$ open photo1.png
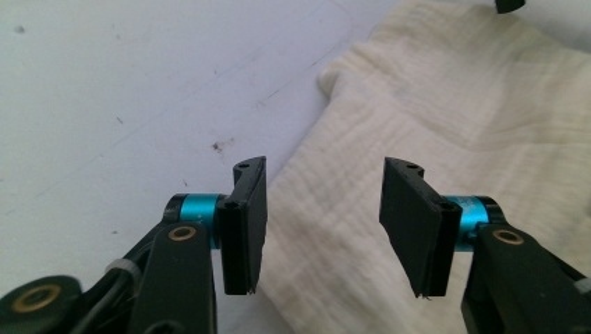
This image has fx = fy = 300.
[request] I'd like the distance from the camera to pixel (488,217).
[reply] 0.077 m.
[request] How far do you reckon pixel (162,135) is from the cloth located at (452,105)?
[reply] 0.191 m.
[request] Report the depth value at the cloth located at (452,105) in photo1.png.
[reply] 0.212 m.
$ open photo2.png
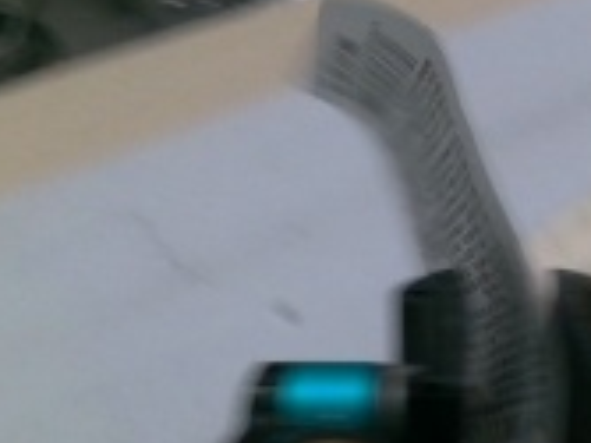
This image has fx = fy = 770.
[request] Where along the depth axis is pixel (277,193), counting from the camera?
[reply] 0.273 m.
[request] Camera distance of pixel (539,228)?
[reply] 0.255 m.
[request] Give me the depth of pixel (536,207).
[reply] 0.261 m.
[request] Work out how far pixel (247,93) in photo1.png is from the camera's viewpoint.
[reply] 0.191 m.
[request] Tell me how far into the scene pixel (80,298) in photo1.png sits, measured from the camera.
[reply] 0.054 m.
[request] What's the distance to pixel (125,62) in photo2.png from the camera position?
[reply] 0.329 m.
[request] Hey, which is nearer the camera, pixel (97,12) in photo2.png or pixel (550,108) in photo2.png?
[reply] Pixel (550,108) in photo2.png.
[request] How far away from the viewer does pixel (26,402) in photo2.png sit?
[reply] 0.226 m.
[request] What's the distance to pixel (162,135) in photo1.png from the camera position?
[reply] 0.167 m.
